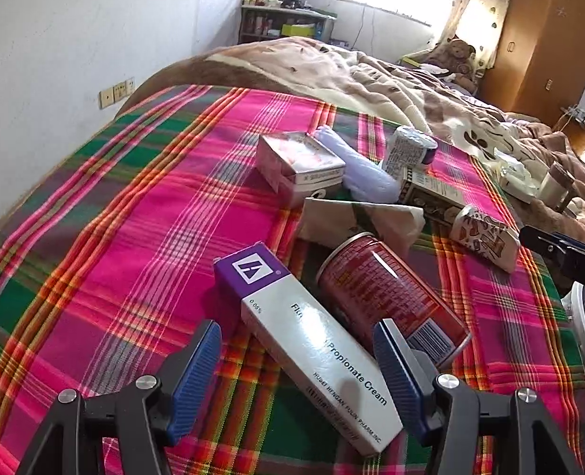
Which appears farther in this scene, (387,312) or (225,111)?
(225,111)

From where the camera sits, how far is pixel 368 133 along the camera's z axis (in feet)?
1.238

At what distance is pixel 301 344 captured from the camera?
13.0 cm

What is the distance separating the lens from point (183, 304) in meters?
0.160

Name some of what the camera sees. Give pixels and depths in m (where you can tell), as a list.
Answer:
- wooden wardrobe [548, 35]
- red can [388, 290]: 0.133 m

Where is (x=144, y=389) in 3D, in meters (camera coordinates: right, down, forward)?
(-0.043, 0.043, 0.067)

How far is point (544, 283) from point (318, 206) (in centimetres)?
27.0

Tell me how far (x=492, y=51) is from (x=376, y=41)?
3.447 ft

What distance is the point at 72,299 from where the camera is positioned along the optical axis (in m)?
0.143

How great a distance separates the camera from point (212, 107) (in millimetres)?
357

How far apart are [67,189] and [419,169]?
1.117 feet

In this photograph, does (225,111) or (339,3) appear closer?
(225,111)

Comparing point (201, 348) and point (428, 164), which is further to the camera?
point (428, 164)

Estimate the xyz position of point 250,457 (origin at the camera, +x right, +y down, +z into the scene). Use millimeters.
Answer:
(-20, 101, 105)

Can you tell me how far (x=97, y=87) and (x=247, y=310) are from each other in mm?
1347

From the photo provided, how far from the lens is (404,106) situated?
681 millimetres

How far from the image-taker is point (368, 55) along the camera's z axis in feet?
7.086

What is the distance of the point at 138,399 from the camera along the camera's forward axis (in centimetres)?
6.3
